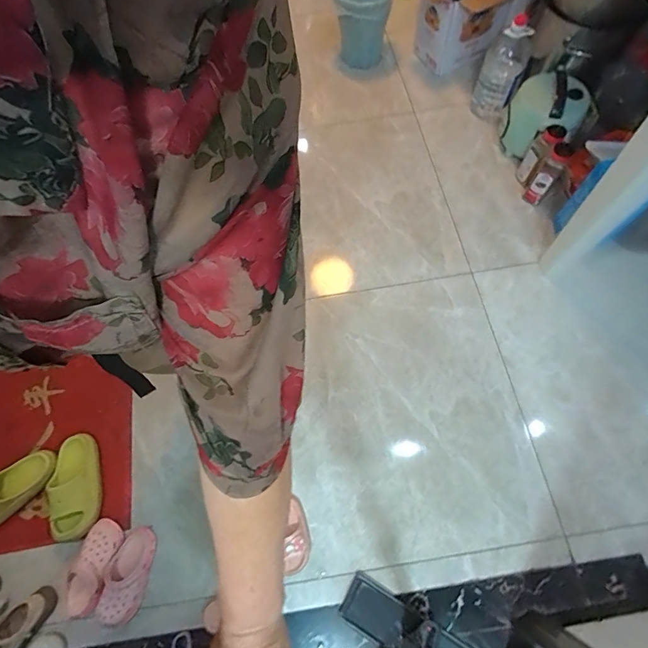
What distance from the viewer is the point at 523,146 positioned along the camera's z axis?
132.0cm

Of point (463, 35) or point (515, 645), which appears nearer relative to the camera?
point (515, 645)

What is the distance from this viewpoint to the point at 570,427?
1.027 metres

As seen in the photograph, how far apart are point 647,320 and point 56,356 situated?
149.0 cm

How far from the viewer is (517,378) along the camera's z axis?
43.61 inches

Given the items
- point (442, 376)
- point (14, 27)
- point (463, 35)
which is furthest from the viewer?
point (463, 35)

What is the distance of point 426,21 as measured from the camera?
1.471 meters

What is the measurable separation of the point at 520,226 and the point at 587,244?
0.209 m

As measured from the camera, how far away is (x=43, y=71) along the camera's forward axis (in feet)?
0.422

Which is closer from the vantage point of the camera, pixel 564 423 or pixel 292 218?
pixel 292 218

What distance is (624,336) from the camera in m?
1.126

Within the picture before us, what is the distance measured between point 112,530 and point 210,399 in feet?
3.431

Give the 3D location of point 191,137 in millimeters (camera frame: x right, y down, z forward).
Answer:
(-53, -74, 148)

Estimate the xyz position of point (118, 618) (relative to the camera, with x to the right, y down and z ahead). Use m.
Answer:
(-0.497, 0.714, 0.916)

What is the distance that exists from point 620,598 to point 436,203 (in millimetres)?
1213

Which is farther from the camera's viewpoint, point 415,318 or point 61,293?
point 415,318

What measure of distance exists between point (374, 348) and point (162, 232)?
3.371ft

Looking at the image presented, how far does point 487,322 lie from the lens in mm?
1193

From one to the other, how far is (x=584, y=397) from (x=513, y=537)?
428 mm

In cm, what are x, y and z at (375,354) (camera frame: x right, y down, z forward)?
(16.0, 9.5, 117.2)

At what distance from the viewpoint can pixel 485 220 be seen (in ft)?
4.351

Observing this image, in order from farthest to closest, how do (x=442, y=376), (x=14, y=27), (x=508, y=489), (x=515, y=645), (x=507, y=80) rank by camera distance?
(x=507, y=80)
(x=442, y=376)
(x=508, y=489)
(x=515, y=645)
(x=14, y=27)

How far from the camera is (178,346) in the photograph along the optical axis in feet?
0.775
